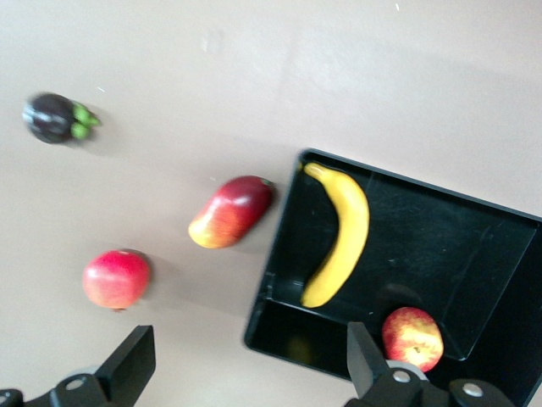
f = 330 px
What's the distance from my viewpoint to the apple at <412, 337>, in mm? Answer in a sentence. Along the camera's viewing axis, the apple at <412, 337> is 390 mm out.
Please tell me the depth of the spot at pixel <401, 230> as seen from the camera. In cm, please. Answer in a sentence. The spot at pixel <401, 230> sits 42.2 cm from the camera.
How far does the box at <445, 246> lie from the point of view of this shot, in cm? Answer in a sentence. In this image, the depth of the box at <445, 246> is roughly 42.0 cm.
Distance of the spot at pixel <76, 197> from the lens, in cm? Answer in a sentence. The range from the camera to the spot at pixel <76, 197> is 46.6 cm.
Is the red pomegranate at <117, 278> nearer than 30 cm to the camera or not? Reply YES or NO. NO
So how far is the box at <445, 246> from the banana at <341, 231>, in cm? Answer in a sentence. The vector from the box at <445, 246> to the banana at <341, 231> has a length of 14.3 cm.
